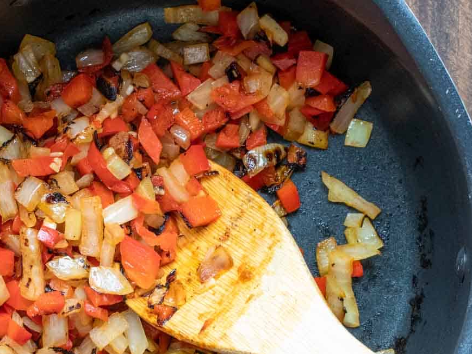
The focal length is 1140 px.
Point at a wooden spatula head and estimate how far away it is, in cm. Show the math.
Position in the image: (246, 284)
Edge pixels: (230, 173), (246, 353)
Span in the image = sqrt((246 - 230)^2 + (353 - 173)^2) = 181 px
Physical span ≈ 7.0 cm
Distance from the camera = focal length * physical span / span in the image = 1140 * 7.0 / 181 = 44.1 cm
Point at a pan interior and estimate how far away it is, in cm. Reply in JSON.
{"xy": [379, 170], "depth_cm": 48.3}
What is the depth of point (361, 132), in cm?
48.1
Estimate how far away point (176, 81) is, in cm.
47.2
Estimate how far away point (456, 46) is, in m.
0.479
